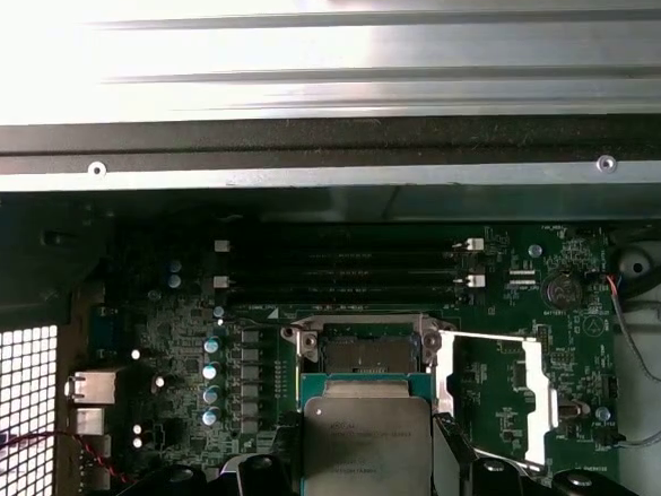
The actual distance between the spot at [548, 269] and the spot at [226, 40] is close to 0.25 m.
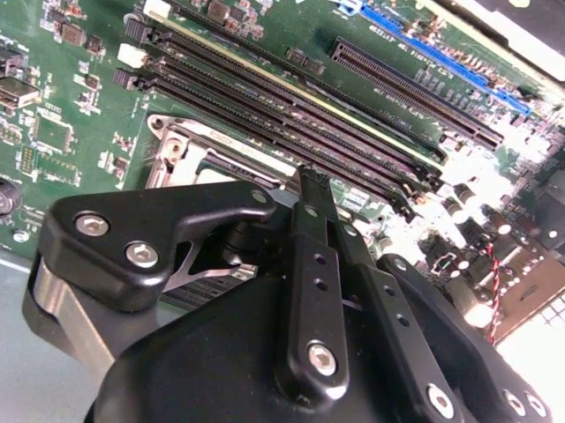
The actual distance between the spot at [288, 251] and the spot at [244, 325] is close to 0.03 m.
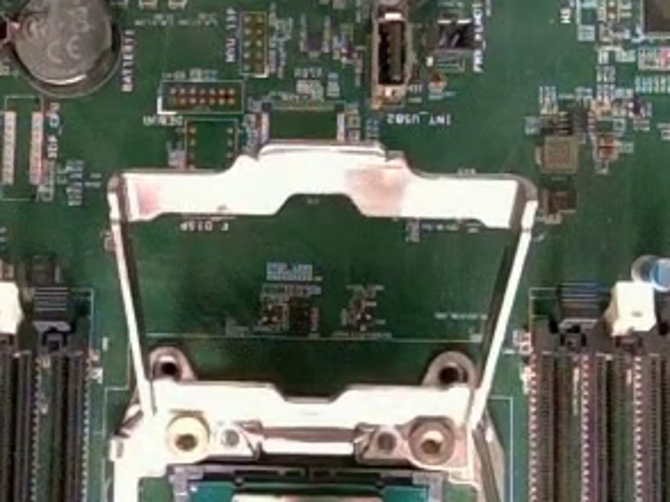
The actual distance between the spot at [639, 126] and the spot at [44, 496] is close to 0.14 m.
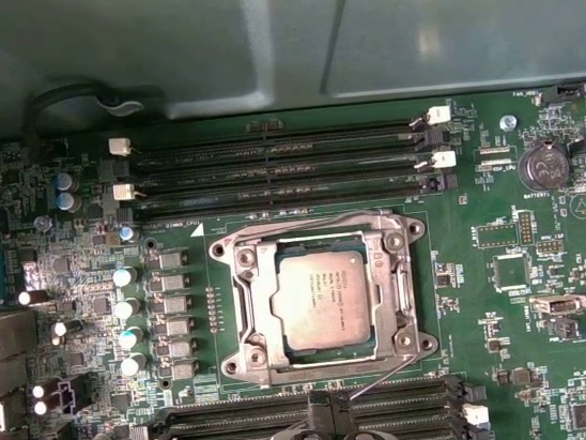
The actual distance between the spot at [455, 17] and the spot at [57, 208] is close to 0.19 m.
